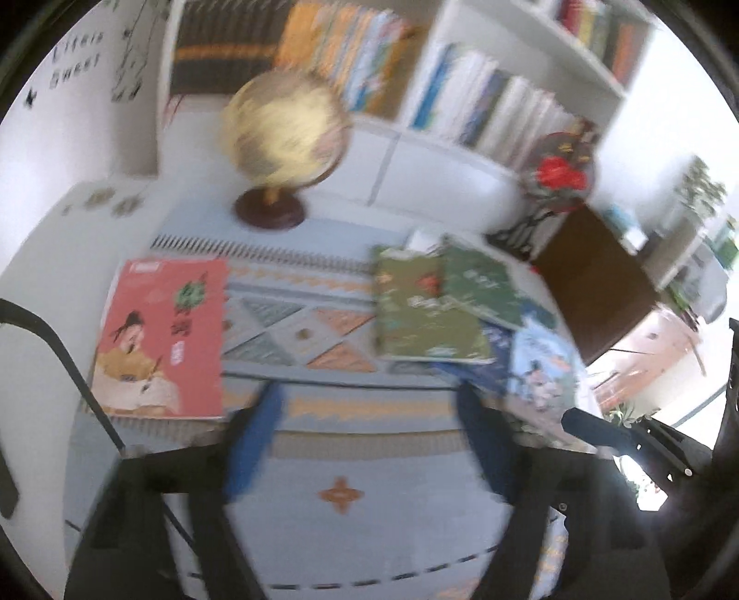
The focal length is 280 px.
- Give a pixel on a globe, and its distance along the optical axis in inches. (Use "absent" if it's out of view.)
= x=284, y=125, 11.6 in
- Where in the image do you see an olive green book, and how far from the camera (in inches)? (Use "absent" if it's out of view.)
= x=425, y=309, 16.4 in
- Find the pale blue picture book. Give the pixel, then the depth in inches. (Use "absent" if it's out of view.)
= x=540, y=364, 16.0 in
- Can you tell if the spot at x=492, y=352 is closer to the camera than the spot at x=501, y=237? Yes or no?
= yes
